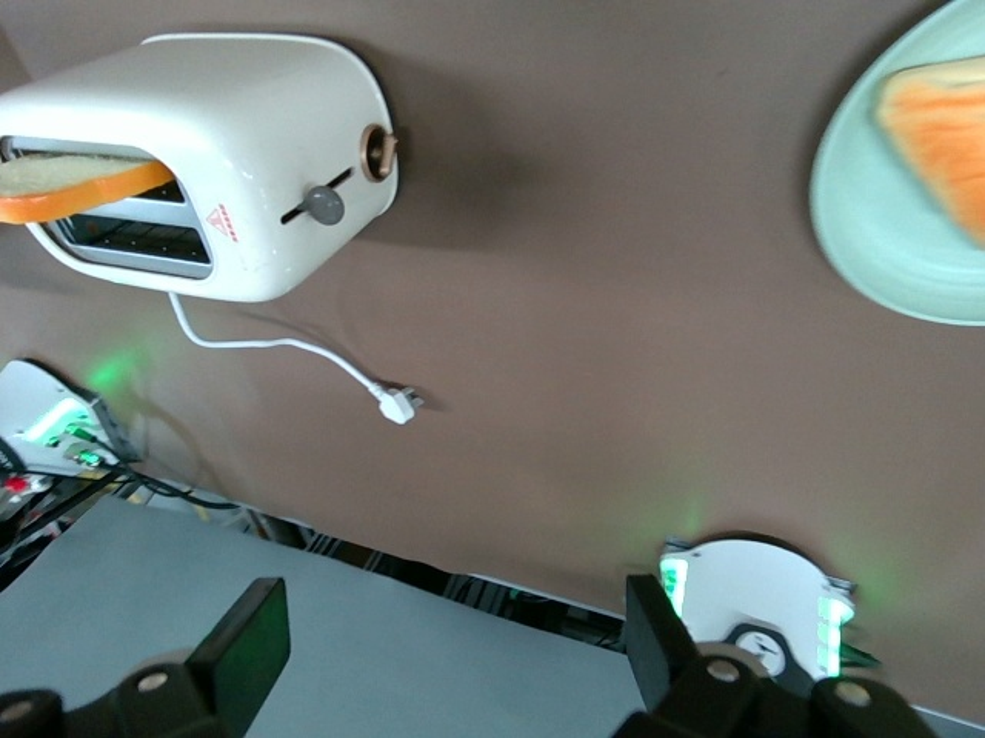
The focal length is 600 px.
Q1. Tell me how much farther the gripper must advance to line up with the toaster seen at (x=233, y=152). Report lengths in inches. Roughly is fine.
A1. Looks like 7 in.

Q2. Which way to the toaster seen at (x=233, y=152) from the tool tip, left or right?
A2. The answer is left.

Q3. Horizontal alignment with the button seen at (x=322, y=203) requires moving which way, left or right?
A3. Looks like left.

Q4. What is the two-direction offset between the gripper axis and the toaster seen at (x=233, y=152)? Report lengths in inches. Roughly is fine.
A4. Move the gripper 5 in left and 6 in up.

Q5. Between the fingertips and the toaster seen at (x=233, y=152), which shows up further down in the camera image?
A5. The fingertips are further down in the camera image.

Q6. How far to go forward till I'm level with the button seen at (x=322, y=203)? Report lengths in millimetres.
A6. Estimated 213 mm.

